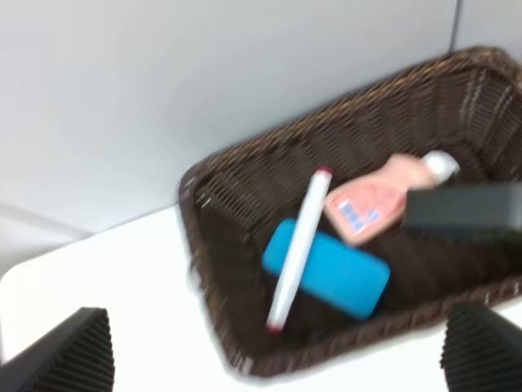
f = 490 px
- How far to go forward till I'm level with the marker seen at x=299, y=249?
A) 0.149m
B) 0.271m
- B) 0.271m
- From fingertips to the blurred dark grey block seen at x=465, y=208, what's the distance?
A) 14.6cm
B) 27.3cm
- B) 27.3cm
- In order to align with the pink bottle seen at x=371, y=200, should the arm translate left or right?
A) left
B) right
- B) right
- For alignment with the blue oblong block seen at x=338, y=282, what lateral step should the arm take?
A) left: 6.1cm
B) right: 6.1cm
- B) right: 6.1cm
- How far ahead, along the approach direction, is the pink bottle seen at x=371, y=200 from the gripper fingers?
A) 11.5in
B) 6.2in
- A) 11.5in
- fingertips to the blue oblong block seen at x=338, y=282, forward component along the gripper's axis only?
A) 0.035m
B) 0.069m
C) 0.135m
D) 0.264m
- D) 0.264m
